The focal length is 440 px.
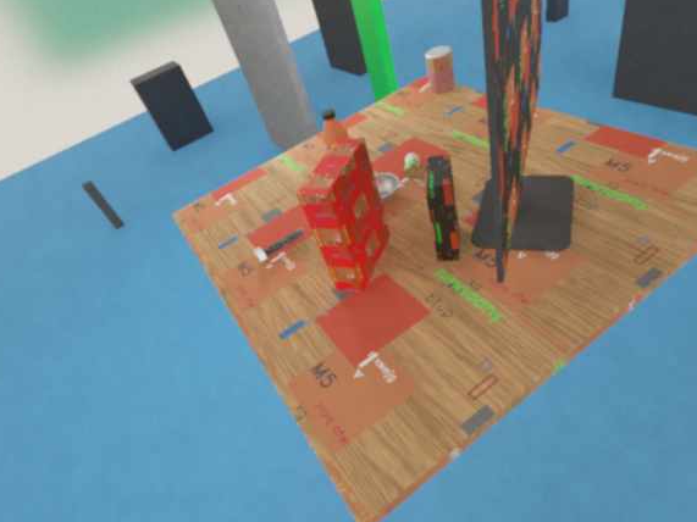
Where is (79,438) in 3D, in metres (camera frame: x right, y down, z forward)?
(-1.122, 0.742, 1.854)

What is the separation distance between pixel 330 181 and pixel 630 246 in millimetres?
505

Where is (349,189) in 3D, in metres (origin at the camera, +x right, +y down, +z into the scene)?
(0.002, -0.117, 0.727)

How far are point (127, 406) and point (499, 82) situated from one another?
6.589 feet

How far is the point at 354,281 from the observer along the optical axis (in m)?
0.79

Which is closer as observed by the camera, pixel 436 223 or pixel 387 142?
pixel 436 223

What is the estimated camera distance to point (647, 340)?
149.8 cm

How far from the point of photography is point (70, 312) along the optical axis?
2527 mm

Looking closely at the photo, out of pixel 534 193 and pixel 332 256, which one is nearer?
pixel 332 256

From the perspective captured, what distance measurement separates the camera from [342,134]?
1006 mm

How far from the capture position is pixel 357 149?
0.74m

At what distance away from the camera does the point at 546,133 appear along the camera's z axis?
1024 millimetres

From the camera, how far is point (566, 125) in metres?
1.03

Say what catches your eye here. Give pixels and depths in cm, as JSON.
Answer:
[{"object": "box", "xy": [442, 206], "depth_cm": 72.7}, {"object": "bolt", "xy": [277, 245], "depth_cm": 95.1}, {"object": "monitor", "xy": [503, 93], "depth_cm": 46.0}, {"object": "can", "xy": [440, 70], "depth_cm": 126.7}]

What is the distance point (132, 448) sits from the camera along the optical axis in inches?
68.84

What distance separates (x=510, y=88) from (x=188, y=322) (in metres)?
2.01

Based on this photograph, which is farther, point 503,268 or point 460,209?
point 460,209

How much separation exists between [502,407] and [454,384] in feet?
0.23
